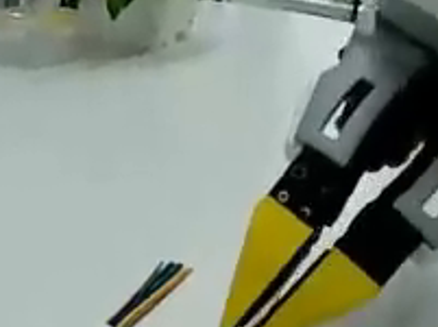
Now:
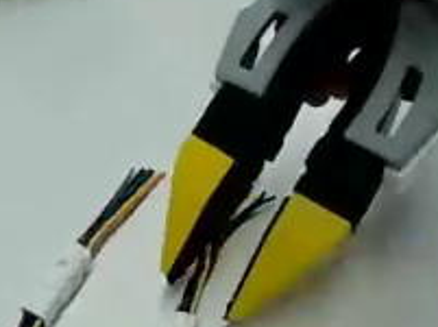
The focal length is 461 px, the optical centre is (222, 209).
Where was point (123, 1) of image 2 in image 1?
[163, 89]
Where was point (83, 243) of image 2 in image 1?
[113, 324]
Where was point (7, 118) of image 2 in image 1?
[45, 189]
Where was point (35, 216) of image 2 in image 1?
[68, 290]
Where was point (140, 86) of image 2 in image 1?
[176, 179]
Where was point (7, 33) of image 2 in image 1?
[49, 102]
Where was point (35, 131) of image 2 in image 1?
[72, 207]
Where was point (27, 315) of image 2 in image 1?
out of view
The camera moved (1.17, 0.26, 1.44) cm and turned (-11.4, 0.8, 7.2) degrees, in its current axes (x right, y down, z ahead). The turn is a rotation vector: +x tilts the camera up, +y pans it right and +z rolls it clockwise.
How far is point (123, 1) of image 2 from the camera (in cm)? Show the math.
Same point in image 1: (163, 89)
Lens distortion: too large to triangulate
Estimated depth ≈ 46.7 cm
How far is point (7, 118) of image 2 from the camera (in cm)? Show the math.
Same point in image 1: (45, 189)
Lens distortion: too large to triangulate
Estimated depth ≈ 27.3 cm
